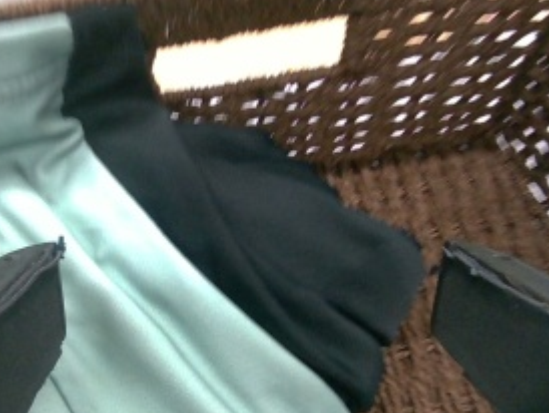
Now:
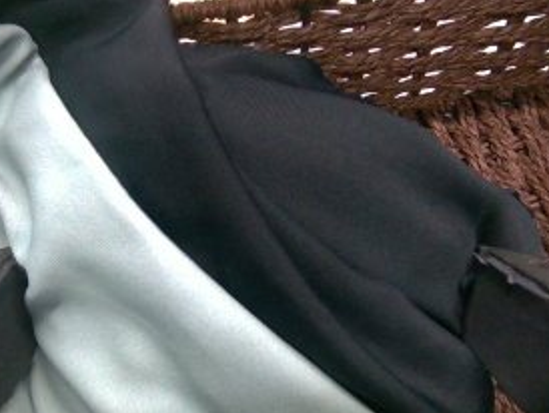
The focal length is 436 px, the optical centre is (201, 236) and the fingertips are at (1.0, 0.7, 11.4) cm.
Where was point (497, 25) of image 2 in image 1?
[402, 102]
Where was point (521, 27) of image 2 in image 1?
[419, 103]
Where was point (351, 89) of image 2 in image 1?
[299, 146]
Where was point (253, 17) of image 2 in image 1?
[221, 97]
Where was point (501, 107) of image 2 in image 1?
[413, 159]
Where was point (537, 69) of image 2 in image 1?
[437, 131]
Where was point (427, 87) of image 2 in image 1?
[357, 143]
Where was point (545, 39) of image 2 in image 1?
[439, 111]
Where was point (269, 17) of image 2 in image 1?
[233, 97]
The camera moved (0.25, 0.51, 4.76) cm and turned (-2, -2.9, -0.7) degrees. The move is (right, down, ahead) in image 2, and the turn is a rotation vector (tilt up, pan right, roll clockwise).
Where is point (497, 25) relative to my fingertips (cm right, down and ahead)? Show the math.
Same point in image 1: (402, 102)
Lens distortion: small
Without the rotation = (402, 102) rotated by (2, 2.9, 0.7) degrees = (434, 84)
Parallax in x = 434 - 497 = -63 px
Pixels from centre = 434 - 201 = 233 px
Depth = (focal length * move right - pixels from centre * move ahead) / parallax = (436 * 0.25 - 233 * 4.76) / (-63) = (109 - 1109.08) / (-63) = -1000.08 / (-63) = 15.9 cm
Right of the camera = (x - centre x) * depth / focal length = (497 - 201) * 15.9 / 436 = 10.8 cm
Down from the camera = (y - centre y) * depth / focal length = (25 - 236) * 15.9 / 436 = -7.7 cm
From the fingertips = (right, down, depth) - fingertips = (10.8, -7.7, 15.9) - (1.0, 0.7, 11.4) = (9.8, -8.4, 4.5) cm
If I closed now, would that point be between the fingertips? no
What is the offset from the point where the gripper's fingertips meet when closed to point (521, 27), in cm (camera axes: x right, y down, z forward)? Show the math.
Same point in image 1: (419, 103)
Lens distortion: small
Without the rotation = (419, 103) rotated by (2, 2.9, 0.7) degrees = (452, 85)
Parallax in x = 452 - 521 = -69 px
Pixels from centre = 452 - 201 = 251 px
Depth = (focal length * move right - pixels from centre * move ahead) / parallax = (436 * 0.25 - 251 * 4.76) / (-69) = (109 - 1194.76) / (-69) = -1085.76 / (-69) = 15.7 cm
Right of the camera ≈ 11.7 cm
Down from the camera ≈ -7.6 cm
From the fingertips = (right, down, depth) - fingertips = (11.7, -7.6, 15.7) - (1.0, 0.7, 11.4) = (10.7, -8.3, 4.3) cm
If I closed now, would that point be between the fingertips? no
